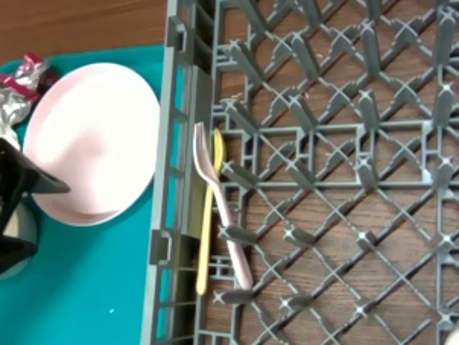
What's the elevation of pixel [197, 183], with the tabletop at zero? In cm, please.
~4.7cm

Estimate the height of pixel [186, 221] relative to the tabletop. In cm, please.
~5.4cm

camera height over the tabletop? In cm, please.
~46.2cm

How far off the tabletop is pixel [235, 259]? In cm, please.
~3.1cm

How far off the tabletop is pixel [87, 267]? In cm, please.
~0.0cm

